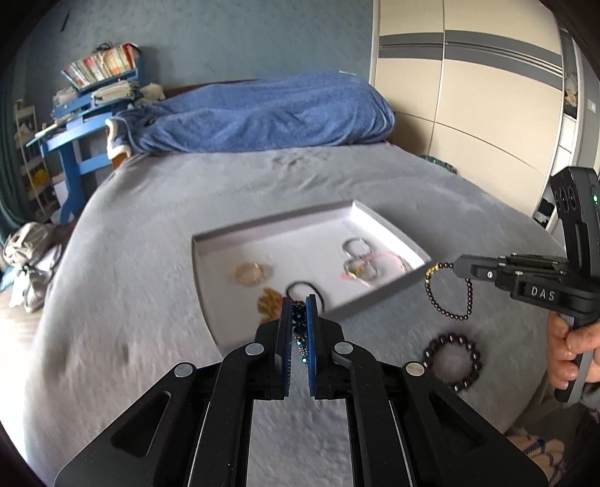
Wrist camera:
> Find the depth of the spot at pixel 143,236.
The range from the camera to the spot at pixel 143,236 is 35.8 cm.
> Where along the depth axis is the spot at pixel 405,263, counting from the camera?
Seen from the camera, the spot at pixel 405,263 lies at a depth of 32.6 cm.
> Need the farther of the spot at pixel 299,130 and the spot at pixel 447,141 from the camera.
Ranking the spot at pixel 299,130 and the spot at pixel 447,141 by depth, the farther comes out as the spot at pixel 447,141.
